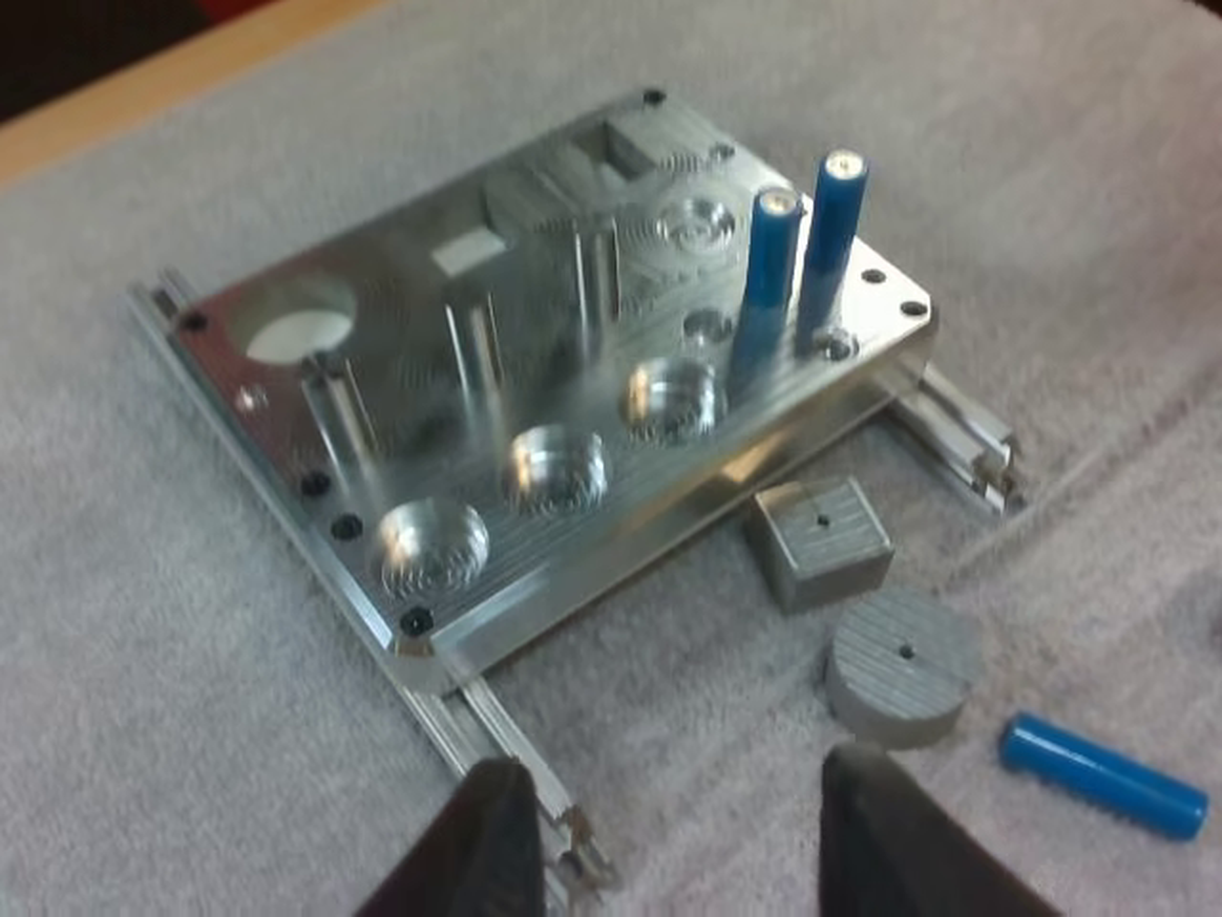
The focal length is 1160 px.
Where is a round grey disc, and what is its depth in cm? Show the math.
Position in the image: (905, 654)
Endpoints: (832, 636), (962, 701)
Span in the image = √((962 - 832)² + (701 - 636)²) = 145 px
True span ≈ 4.5 cm
Depth = focal length · true span / span in the image = 1160 · 4.5 / 145 = 36.0 cm
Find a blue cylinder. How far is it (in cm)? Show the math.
Position in the image: (1066, 759)
Endpoints: (1093, 801), (1115, 750)
Span in the image = √((1115 - 1093)² + (801 - 750)²) = 56 px
True span ≈ 1.7 cm
Depth = focal length · true span / span in the image = 1160 · 1.7 / 56 = 35.2 cm
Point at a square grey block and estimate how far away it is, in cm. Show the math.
Position in the image: (816, 535)
Endpoints: (758, 559), (876, 520)
Span in the image = √((876 - 758)² + (559 - 520)²) = 124 px
True span ≈ 4.4 cm
Depth = focal length · true span / span in the image = 1160 · 4.4 / 124 = 41.2 cm
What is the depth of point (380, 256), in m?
0.448
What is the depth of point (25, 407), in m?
0.476
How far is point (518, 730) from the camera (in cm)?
37.2
